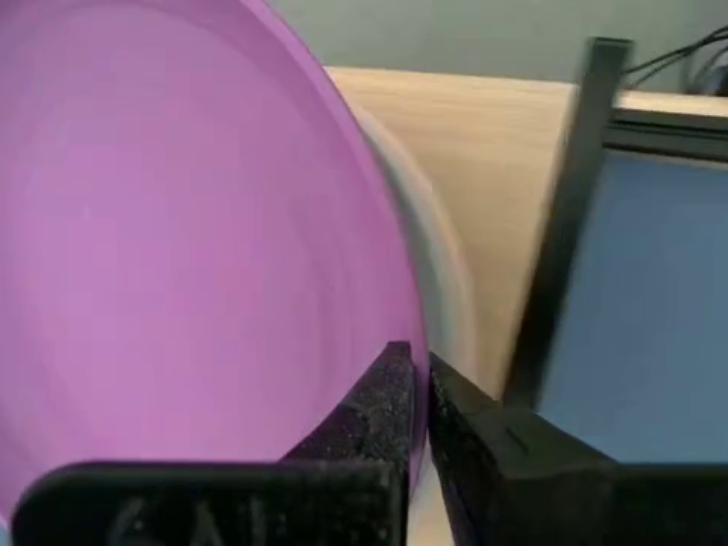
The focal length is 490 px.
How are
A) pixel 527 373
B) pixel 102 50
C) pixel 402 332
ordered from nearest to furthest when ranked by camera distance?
pixel 402 332 < pixel 102 50 < pixel 527 373

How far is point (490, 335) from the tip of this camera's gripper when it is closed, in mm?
85

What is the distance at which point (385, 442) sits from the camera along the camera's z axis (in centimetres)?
6.3

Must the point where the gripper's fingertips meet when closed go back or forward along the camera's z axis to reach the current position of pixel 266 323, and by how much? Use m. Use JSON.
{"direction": "forward", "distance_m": 0.033}

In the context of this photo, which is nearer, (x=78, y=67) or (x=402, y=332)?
(x=402, y=332)

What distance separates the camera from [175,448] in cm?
16.0

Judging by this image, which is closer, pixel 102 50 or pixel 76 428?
pixel 102 50

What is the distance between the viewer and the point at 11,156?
158 millimetres

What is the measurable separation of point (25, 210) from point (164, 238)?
0.057 m

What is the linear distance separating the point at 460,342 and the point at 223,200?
86 millimetres

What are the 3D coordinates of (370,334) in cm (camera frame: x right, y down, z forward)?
(0.2, 1.5, 12.0)

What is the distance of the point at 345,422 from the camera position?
6.9 centimetres

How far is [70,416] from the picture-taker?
17.4cm

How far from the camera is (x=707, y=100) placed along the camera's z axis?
268mm

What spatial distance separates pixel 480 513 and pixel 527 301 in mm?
98

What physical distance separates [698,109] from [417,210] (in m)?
0.203

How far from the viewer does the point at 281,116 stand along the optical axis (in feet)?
0.389

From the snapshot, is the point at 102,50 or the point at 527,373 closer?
the point at 102,50

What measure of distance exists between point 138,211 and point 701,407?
307 mm

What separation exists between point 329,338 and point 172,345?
0.060 metres

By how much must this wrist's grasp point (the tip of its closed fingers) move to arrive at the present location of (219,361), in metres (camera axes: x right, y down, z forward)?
(-0.055, 0.008, 0.043)

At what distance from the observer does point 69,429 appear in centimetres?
17.4

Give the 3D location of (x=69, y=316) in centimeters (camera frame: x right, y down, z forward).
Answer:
(-10.3, 1.5, 17.0)

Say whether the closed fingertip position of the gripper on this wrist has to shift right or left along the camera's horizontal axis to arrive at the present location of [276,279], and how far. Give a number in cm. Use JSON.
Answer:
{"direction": "left", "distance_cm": 3.4}

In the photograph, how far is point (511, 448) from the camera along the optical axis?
6.1 centimetres

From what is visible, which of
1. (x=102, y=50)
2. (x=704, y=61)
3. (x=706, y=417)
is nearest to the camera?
(x=102, y=50)

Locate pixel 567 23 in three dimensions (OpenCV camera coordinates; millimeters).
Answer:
(387, -474, 931)
